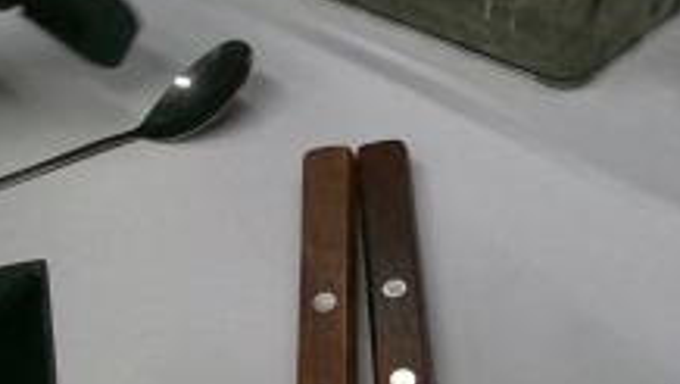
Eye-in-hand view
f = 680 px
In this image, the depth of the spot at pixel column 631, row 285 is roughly 0.17 metres.
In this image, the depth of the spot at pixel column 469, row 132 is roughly 0.23 metres.
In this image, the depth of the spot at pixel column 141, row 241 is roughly 0.21 metres.
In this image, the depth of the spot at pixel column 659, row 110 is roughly 0.22 metres.
